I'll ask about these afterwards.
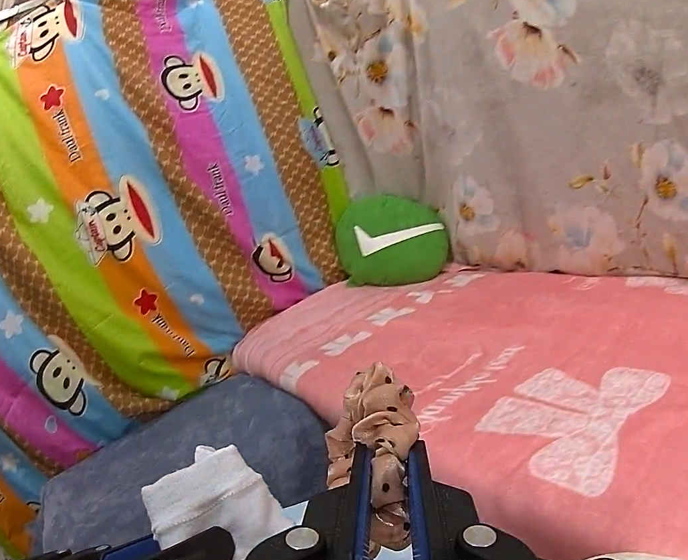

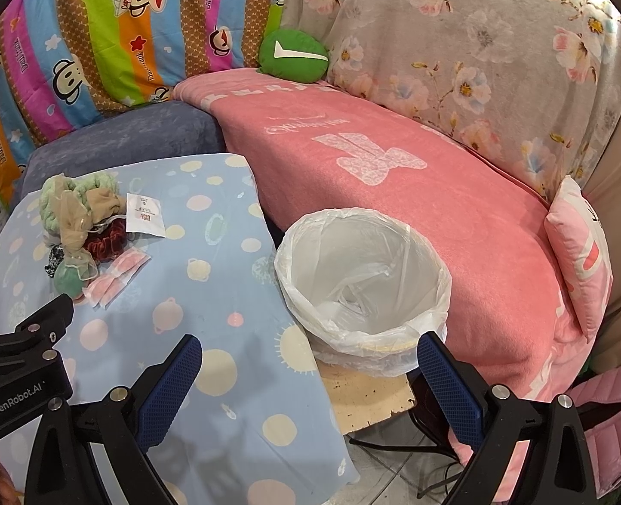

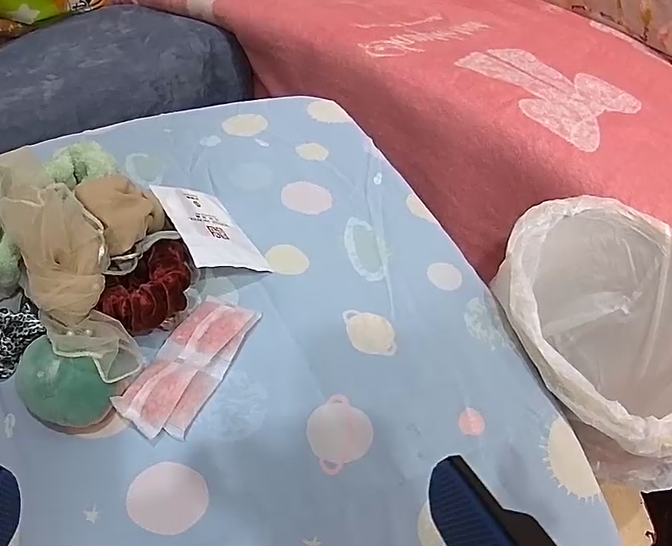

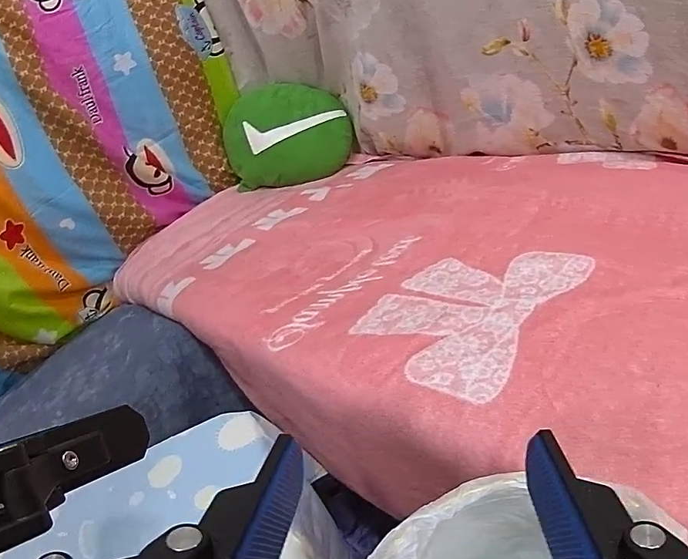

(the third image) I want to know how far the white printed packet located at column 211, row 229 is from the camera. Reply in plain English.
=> Depth: 37.4 centimeters.
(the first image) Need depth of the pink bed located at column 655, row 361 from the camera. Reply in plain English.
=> The depth is 50.7 centimeters.
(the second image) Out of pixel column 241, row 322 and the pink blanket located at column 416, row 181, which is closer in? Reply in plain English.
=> pixel column 241, row 322
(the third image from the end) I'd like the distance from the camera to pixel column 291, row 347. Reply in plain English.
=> 29.5 centimeters.
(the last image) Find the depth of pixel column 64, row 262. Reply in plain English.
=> Pixel column 64, row 262 sits about 100.4 centimeters away.
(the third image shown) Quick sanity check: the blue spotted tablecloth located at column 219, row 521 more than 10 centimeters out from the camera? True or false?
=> True.
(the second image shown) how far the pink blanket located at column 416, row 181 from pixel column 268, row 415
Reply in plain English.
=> 54.6 centimeters
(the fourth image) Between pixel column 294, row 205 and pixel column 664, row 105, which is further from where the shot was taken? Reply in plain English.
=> Pixel column 294, row 205.
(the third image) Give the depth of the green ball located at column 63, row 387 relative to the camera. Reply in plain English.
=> It's 26.5 centimeters away.
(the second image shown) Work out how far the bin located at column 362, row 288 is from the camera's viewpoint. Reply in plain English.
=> That's 54.3 centimeters.
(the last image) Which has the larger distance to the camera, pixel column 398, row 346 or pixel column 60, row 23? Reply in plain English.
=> Pixel column 60, row 23 is the more distant one.
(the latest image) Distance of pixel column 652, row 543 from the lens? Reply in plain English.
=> Roughly 6.2 centimeters.
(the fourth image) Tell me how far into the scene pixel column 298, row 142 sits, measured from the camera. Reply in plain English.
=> Close to 123.3 centimeters.
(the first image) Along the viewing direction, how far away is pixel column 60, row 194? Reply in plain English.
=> About 81.7 centimeters from the camera.
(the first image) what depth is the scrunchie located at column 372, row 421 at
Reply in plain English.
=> It's about 12.6 centimeters away.
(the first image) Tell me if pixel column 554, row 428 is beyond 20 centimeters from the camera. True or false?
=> True.
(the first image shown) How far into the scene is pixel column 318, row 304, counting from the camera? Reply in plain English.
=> Maybe 123.8 centimeters.
